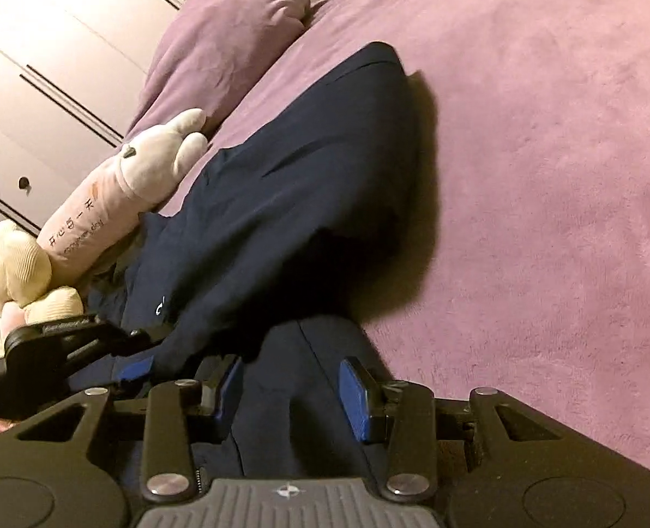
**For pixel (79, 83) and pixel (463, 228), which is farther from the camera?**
pixel (79, 83)

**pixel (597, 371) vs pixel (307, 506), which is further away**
pixel (597, 371)

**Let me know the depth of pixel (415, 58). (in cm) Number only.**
30.5

